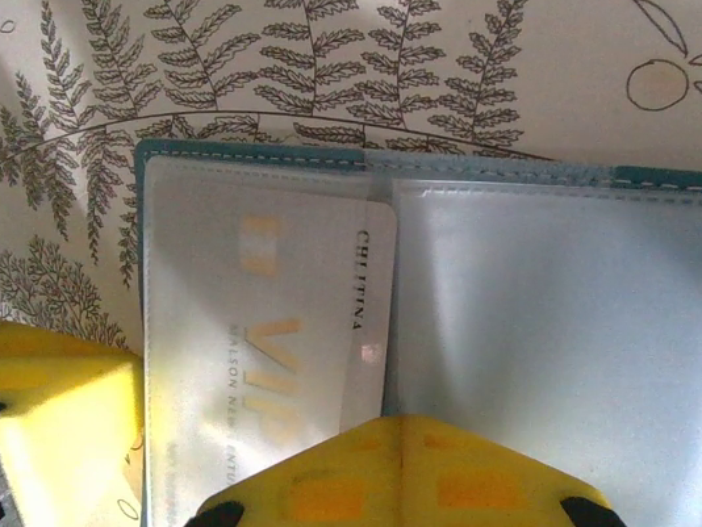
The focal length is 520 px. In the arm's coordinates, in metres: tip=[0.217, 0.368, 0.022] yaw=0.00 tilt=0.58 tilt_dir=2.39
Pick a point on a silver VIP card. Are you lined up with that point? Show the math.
Silver VIP card: pixel (268, 280)
Going straight down, the gripper lands at: (415, 429)
Offset right in the picture: about -0.026 m
Offset up in the picture: about 0.029 m
Picture right, in the arm's axes = (cos(yaw), sin(yaw)) = (cos(0.00), sin(0.00)) = (1.000, 0.000)
Picture up, in the arm's axes = (-sin(yaw), cos(yaw)) = (0.000, 1.000)
Move = offset right * picture right + offset up * picture up = -0.026 * (1.000, 0.000) + 0.029 * (0.000, 1.000) = (-0.026, 0.029) m
New position = tip + move = (0.217, 0.368) + (-0.026, 0.029) = (0.191, 0.397) m
Distance to move = sqrt((-0.026)^2 + 0.029^2) = 0.039 m
Lined up (within 0.02 m)? 0.039 >= 0.02, so no
